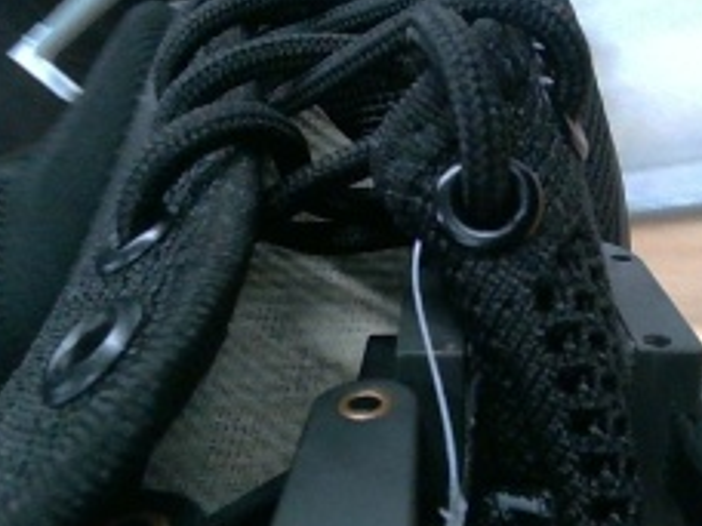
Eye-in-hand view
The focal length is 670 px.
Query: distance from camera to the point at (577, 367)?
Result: 7.4 cm
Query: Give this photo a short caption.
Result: Close-up of a shoe's laces and eyelets
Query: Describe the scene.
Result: A dark fabric shoe with thick braided laces fills most of the view, seen very close up. Its lace holes have shiny rims, and a thin pale strand hangs down near the middle. Dark gripper parts reach in from the bottom and right, with a blurry, brighter background at the upper right.
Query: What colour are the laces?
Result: Black
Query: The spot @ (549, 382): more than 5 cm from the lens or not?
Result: Yes
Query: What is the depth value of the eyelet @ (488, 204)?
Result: 7.8 cm
